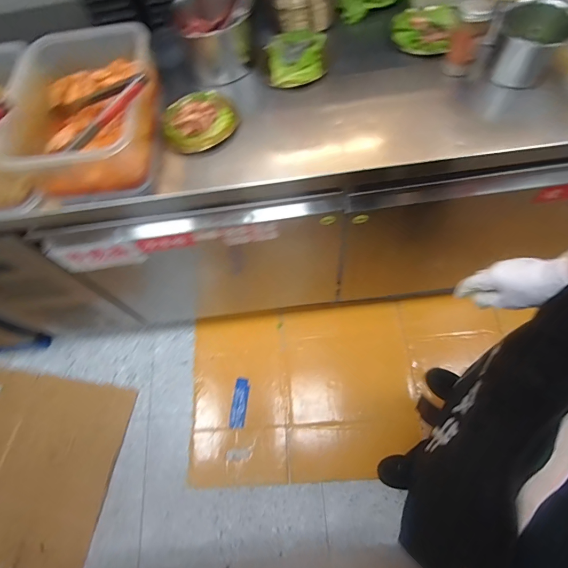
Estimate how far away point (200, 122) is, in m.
0.742
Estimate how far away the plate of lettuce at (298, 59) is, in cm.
80.6
